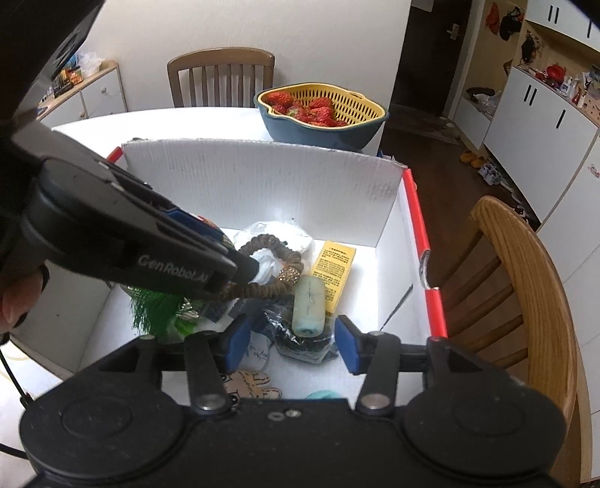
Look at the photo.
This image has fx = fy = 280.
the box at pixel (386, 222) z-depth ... 269 mm
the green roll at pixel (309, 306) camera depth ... 196 mm
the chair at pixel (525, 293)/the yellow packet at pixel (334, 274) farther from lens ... The chair
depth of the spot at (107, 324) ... 225 mm
